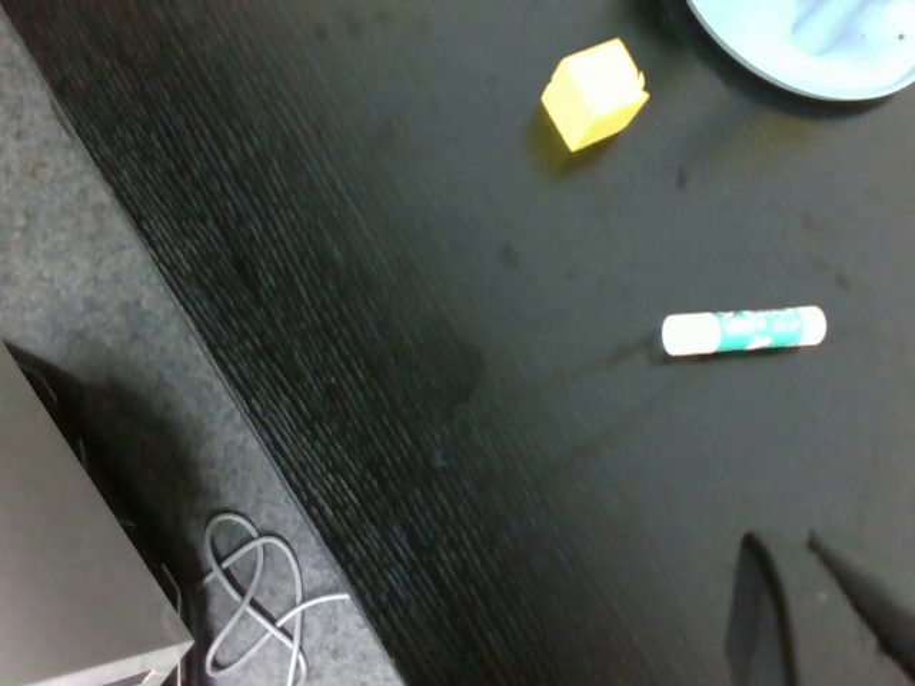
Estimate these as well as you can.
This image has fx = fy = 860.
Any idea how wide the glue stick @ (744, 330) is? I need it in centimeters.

2.1 cm, roughly.

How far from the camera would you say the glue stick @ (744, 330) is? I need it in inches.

17.7 in or so.

